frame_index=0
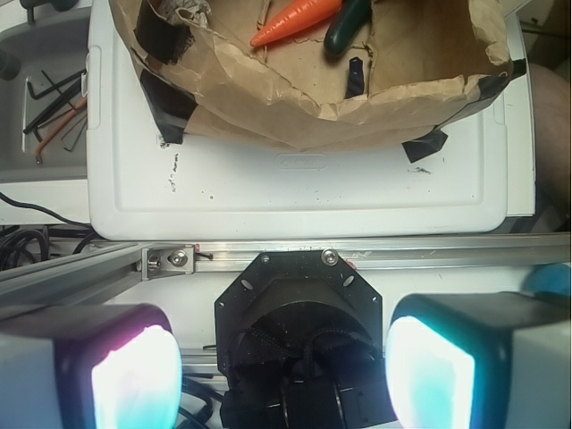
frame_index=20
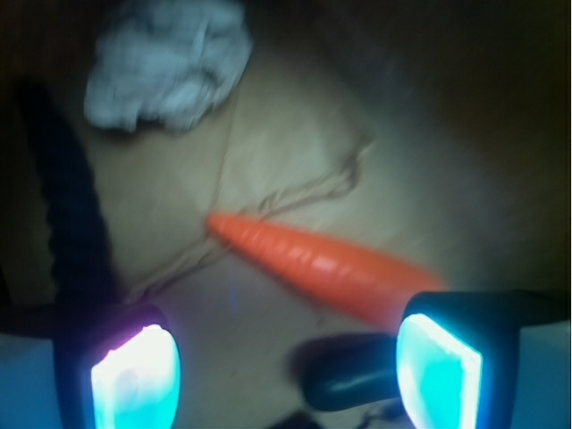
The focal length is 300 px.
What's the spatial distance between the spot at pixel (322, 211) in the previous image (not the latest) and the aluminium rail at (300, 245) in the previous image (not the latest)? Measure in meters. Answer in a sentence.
The estimated distance from the aluminium rail at (300, 245) in the previous image (not the latest) to the spot at pixel (322, 211) in the previous image (not the latest) is 0.040 metres.
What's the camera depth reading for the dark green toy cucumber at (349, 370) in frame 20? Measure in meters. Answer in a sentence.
Relative to the camera, the dark green toy cucumber at (349, 370) in frame 20 sits at a depth of 0.106 metres.
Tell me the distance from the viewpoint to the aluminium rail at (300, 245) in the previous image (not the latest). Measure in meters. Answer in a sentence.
From the lens, the aluminium rail at (300, 245) in the previous image (not the latest) is about 0.293 metres away.
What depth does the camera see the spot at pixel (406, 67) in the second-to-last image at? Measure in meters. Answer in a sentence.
The depth of the spot at pixel (406, 67) in the second-to-last image is 0.275 metres.
